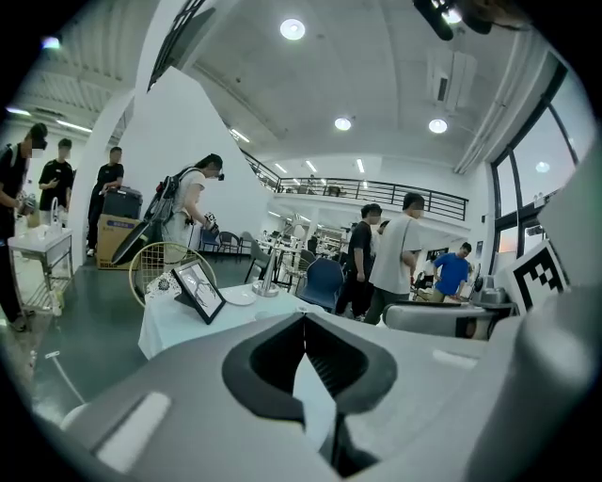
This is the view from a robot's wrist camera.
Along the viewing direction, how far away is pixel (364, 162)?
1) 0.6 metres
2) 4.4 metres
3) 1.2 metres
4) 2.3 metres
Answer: 2
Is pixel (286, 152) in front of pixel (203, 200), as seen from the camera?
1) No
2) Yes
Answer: 1
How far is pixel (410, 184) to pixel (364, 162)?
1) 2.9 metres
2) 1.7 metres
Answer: 2
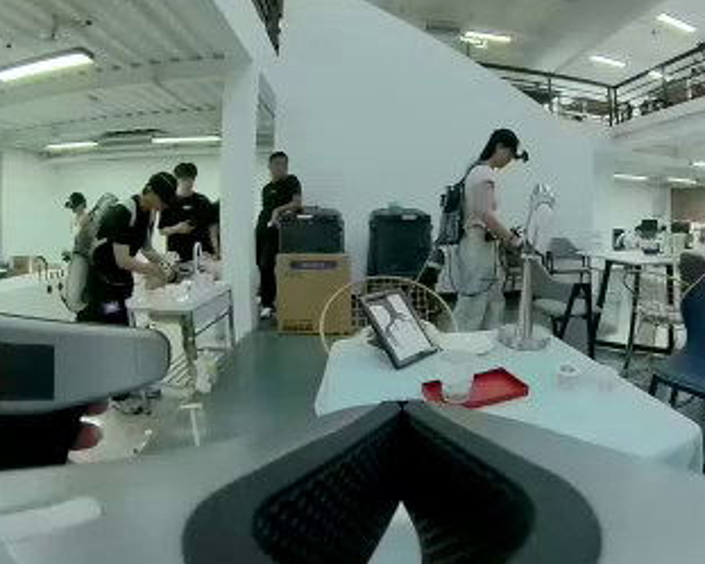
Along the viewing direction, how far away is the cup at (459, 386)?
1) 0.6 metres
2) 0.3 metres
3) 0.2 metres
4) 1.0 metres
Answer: 1
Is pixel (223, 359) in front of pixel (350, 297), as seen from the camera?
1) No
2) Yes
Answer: 2
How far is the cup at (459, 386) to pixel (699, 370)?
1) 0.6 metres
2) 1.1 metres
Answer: 2
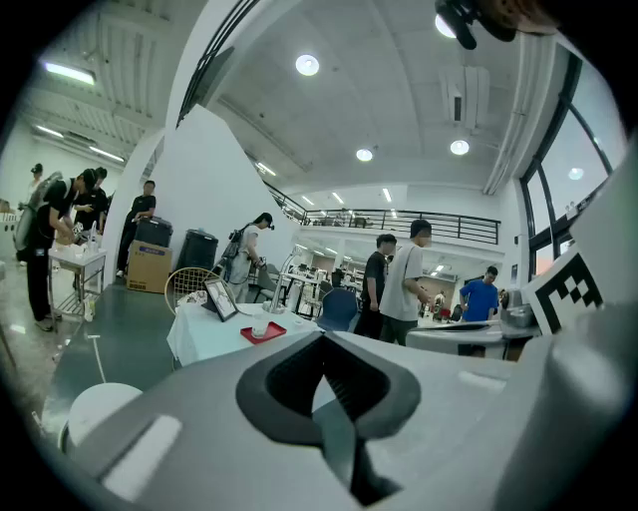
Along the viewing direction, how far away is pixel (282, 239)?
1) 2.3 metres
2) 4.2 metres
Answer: 2
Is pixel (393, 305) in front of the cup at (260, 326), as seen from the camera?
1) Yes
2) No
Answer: 2
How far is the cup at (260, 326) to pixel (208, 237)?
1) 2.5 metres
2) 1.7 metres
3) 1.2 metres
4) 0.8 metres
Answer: 1
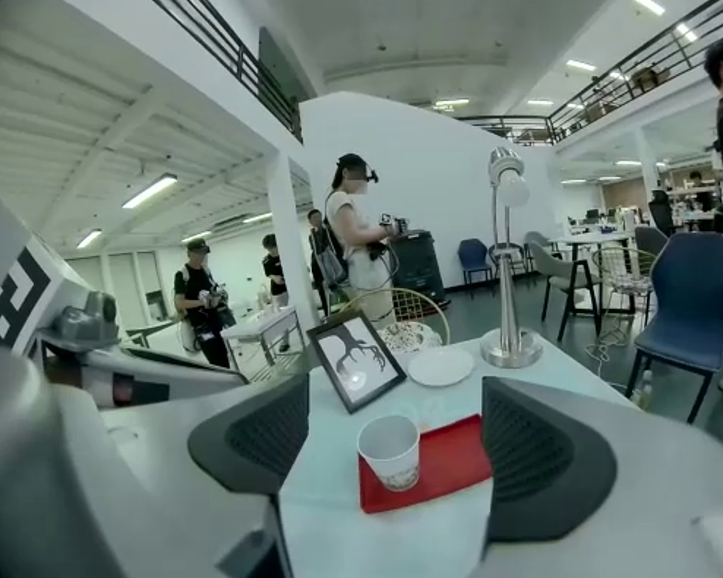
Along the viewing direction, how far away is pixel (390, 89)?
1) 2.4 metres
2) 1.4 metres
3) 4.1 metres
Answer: 3
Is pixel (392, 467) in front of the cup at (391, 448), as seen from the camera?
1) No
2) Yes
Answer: 2
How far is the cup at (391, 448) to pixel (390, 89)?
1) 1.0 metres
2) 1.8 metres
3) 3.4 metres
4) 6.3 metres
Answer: 4
